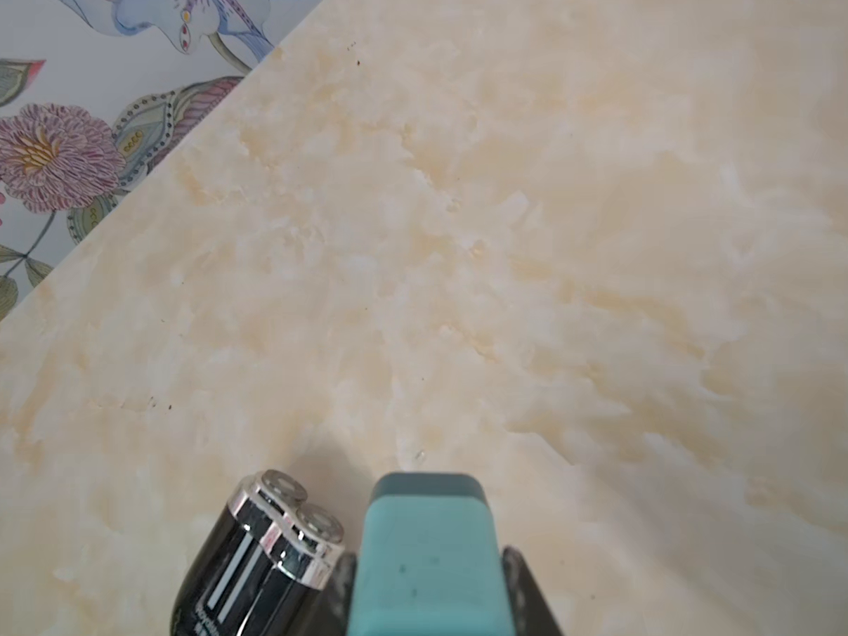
When painting this scene from back to front, would the shaver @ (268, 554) be painted after the teal charger?
no
After a left-right flip of the picture, where would the shaver sit relative to the teal charger: right or left?
right
To touch the shaver, would the camera have to travel farther than the teal charger is from it?
yes
Sliding the camera sideways to get the shaver out of the shot quickest, which way should it move, left or right?
right
